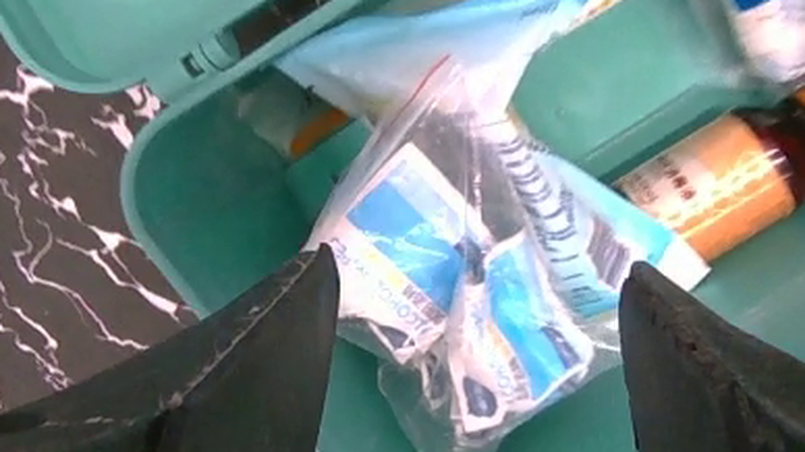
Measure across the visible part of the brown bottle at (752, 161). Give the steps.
True size ~ 4.1 cm
Edge pixels: (725, 117), (785, 216)
Apparent size = sqrt((785 - 725)**2 + (216 - 117)**2) = 116 px
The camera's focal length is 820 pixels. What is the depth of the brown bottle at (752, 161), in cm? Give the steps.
Distance = focal length * true size / apparent size = 820 * 4.1 / 116 = 29.0 cm
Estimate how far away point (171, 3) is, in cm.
19.8
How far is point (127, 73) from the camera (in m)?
0.193
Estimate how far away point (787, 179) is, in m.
0.285
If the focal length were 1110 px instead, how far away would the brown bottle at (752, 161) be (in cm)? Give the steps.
Distance = focal length * true size / apparent size = 1110 * 4.1 / 116 = 39.2 cm
